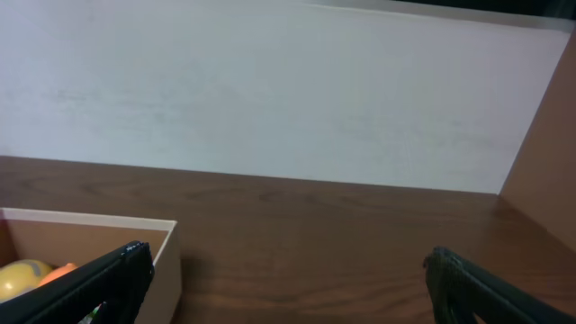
distance from fingertips to the yellow toy @ x=22, y=275 = 31 cm.
